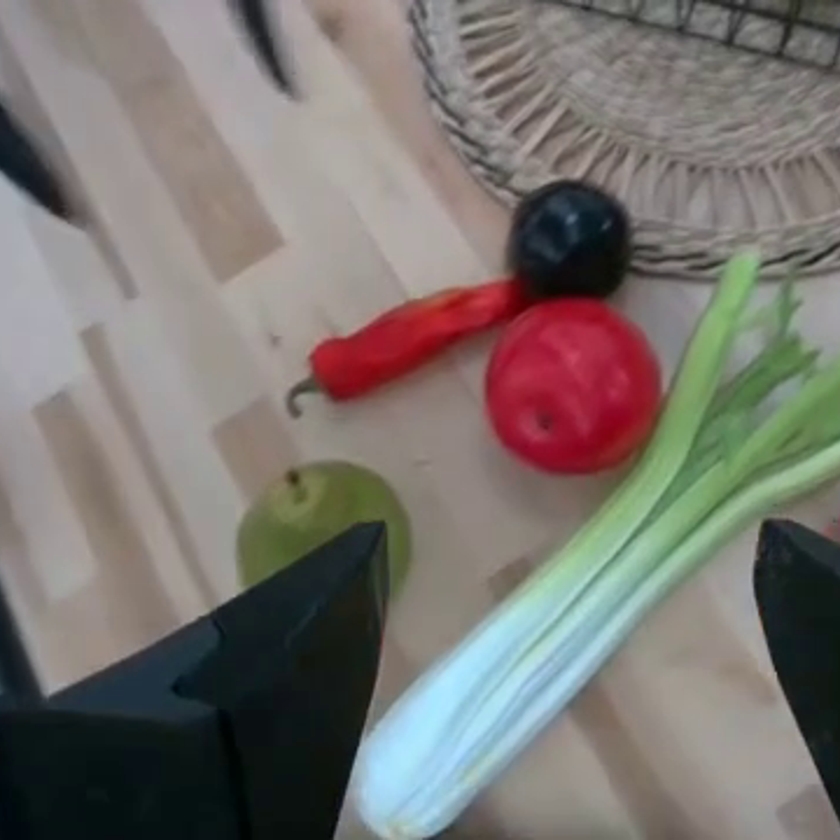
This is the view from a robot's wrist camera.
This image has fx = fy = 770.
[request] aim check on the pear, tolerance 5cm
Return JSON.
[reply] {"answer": false}
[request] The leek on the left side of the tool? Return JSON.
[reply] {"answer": false}
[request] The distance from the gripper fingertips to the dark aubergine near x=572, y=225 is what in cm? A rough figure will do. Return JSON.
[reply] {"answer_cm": 27}
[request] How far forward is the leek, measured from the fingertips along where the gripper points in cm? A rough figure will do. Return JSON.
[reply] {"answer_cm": 22}
